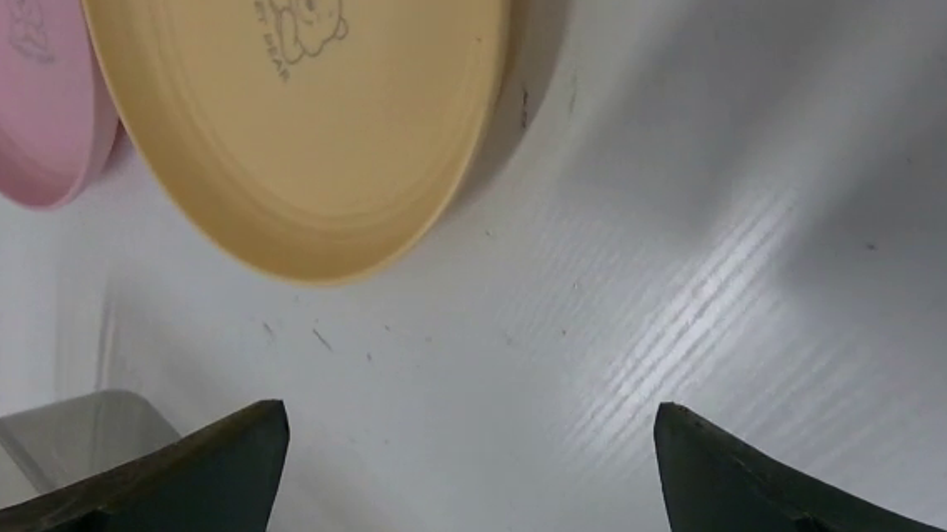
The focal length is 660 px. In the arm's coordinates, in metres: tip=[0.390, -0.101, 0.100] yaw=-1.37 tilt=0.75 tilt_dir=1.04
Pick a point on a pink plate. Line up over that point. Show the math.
Pink plate: pixel (32, 120)
Going straight down, the gripper lands at: (621, 312)
Error right in the picture ≈ -0.344 m
Error up in the picture ≈ 0.045 m
Picture right, in the arm's axes = (cos(yaw), sin(yaw)) = (cos(-1.37), sin(-1.37)) = (0.199, -0.980)
Picture up, in the arm's axes = (-sin(yaw), cos(yaw)) = (0.980, 0.199)
Move = error right × picture right + error up × picture up = -0.344 × (0.199, -0.980) + 0.045 × (0.980, 0.199) = (-0.024, 0.346) m
Target = tip + move = (0.390, -0.101) + (-0.024, 0.346) = (0.366, 0.245) m
Distance to move = √((-0.024)² + 0.346²) = 0.347 m
Lined up to begin with (within 0.02 m)? 0.347 ≥ 0.02, so no
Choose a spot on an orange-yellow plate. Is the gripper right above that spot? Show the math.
Orange-yellow plate: pixel (305, 84)
Going straight down, the gripper lands at: (621, 312)
Error right in the picture ≈ -0.129 m
Error up in the picture ≈ 0.067 m
Picture right, in the arm's axes = (cos(yaw), sin(yaw)) = (cos(-1.37), sin(-1.37)) = (0.199, -0.980)
Picture up, in the arm's axes = (-sin(yaw), cos(yaw)) = (0.980, 0.199)
Move = error right × picture right + error up × picture up = -0.129 × (0.199, -0.980) + 0.067 × (0.980, 0.199) = (0.040, 0.140) m
Target = tip + move = (0.390, -0.101) + (0.040, 0.140) = (0.430, 0.039) m
Distance to move = √(0.040² + 0.140²) = 0.146 m
Lined up (within 0.02 m)? 0.146 ≥ 0.02, so no
